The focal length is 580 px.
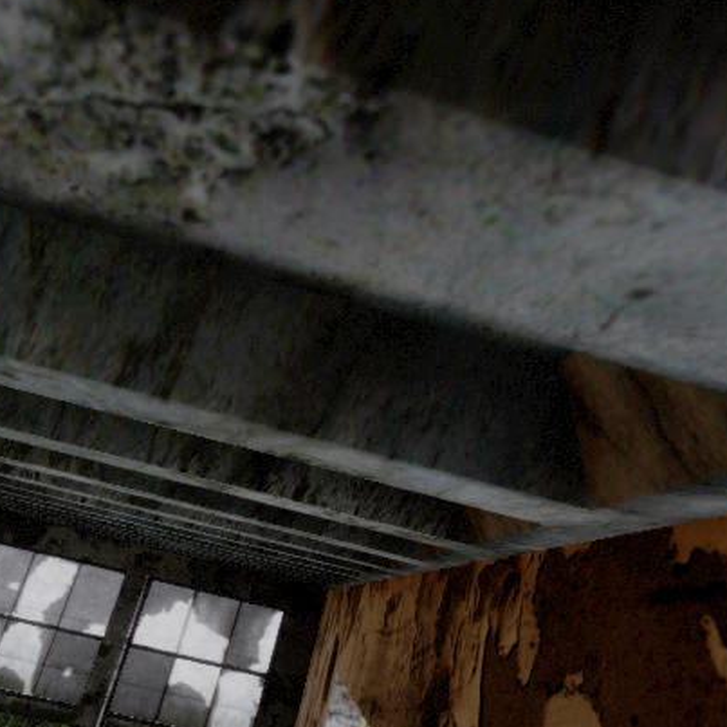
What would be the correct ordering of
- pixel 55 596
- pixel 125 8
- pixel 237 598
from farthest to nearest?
pixel 55 596 > pixel 237 598 > pixel 125 8

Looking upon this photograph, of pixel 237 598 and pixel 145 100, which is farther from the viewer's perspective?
pixel 237 598

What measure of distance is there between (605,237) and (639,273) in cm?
3

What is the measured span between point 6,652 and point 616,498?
61.1 feet

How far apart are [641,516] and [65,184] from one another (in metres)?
0.69

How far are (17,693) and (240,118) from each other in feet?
26.5

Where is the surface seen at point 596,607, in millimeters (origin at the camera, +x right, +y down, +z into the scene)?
(347, 363, 809)

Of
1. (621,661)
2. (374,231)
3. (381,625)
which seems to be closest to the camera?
(374,231)

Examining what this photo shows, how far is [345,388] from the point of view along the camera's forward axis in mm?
723

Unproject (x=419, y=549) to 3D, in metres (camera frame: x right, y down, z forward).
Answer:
(0.17, 0.56, 1.66)

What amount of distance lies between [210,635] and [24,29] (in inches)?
687

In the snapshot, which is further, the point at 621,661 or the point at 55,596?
the point at 55,596

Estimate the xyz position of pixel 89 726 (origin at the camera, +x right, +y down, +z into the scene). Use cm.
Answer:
(-307, 407, 607)

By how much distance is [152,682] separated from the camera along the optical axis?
14.7 m

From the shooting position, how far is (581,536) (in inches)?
34.5

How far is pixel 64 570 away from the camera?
614 inches

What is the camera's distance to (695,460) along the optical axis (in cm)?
54

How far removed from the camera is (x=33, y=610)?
15116 mm

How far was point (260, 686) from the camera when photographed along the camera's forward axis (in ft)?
49.2

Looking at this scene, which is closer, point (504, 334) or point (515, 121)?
point (515, 121)

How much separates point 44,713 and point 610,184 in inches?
736

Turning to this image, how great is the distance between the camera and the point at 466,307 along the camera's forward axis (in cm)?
37

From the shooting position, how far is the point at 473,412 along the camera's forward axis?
73 cm
